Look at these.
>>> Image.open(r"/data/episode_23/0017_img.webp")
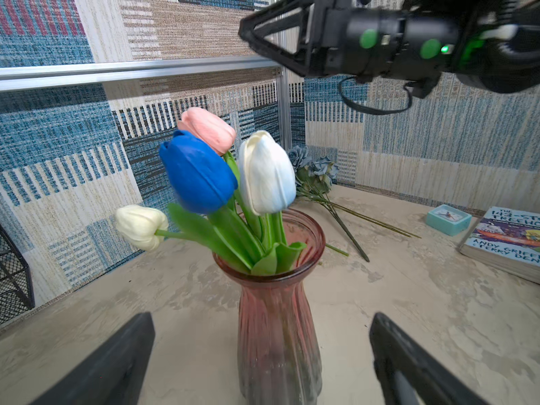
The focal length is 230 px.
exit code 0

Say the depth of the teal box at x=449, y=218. 52.7 cm.
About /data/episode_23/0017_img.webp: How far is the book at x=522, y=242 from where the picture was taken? 45.1 cm.
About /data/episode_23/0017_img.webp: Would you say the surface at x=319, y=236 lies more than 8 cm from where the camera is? Yes.
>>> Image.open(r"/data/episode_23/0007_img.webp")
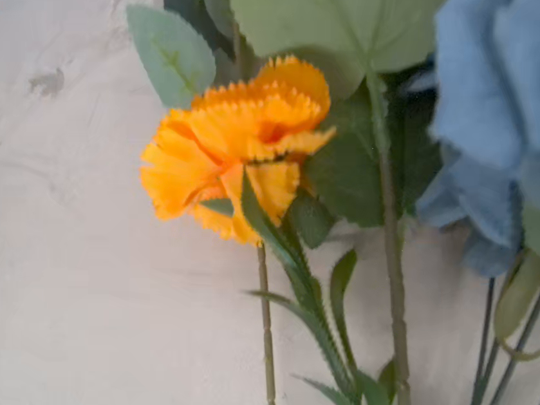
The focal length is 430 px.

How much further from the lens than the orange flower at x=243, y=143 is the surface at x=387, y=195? 3.6 cm.
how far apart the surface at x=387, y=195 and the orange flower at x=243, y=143 6.1 cm.
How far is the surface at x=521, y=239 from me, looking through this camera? 12.9 cm.
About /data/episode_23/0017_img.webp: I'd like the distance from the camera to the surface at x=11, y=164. 37.7 cm.
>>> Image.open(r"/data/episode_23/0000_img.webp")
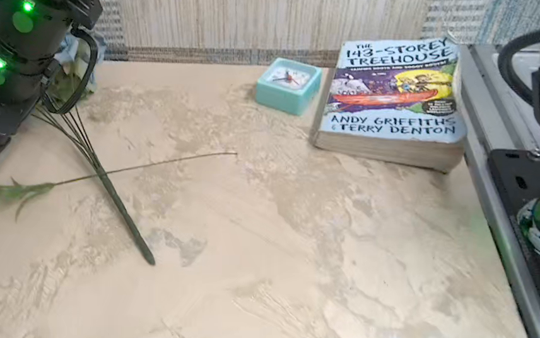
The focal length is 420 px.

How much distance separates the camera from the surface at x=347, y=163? 49.3 cm.
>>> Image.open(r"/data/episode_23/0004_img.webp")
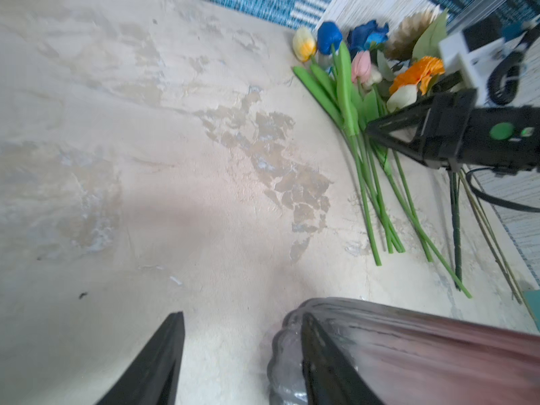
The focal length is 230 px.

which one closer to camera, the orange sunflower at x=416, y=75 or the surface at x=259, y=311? The surface at x=259, y=311.
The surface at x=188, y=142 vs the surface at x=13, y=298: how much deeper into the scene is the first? 9.5 cm.
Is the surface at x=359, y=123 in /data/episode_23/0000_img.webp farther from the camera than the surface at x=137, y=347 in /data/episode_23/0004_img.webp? Yes.
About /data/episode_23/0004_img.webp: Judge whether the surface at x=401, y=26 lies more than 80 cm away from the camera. No.
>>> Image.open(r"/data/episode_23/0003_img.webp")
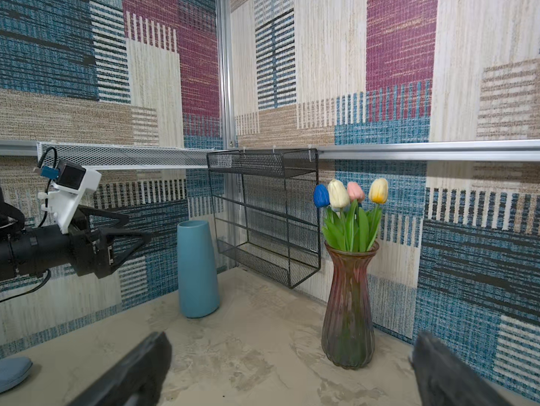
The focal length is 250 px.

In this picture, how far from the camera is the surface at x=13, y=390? 46.8 cm.
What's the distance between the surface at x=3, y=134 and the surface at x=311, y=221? 70.6 cm.
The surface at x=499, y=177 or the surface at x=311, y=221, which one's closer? The surface at x=499, y=177.
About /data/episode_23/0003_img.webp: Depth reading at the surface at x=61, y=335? 66.8 cm.
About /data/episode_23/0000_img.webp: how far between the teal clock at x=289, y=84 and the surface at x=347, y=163 12.0 cm.
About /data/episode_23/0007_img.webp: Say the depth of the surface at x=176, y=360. 19.2 cm.
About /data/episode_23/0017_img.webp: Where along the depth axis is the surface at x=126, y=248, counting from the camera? 55.9 cm.
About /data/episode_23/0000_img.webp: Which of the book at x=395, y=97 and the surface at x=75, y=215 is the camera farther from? The book at x=395, y=97.
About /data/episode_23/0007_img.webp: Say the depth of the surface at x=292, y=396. 17.8 cm.
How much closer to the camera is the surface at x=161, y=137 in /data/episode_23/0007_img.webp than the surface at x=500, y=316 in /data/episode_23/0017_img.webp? 23.9 cm.
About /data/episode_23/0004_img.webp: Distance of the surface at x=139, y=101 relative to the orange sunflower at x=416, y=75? 41.1 cm.
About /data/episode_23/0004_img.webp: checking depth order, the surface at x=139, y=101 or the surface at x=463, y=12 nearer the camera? The surface at x=139, y=101.
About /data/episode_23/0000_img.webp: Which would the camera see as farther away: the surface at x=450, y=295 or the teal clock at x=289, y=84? The teal clock at x=289, y=84.
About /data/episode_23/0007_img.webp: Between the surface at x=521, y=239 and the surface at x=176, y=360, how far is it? 14.4 cm.
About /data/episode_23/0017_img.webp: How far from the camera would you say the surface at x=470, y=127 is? 55.7 cm.
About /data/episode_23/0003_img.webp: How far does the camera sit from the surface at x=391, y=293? 56.4 cm.
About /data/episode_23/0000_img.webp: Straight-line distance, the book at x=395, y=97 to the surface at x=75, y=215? 37.5 cm.
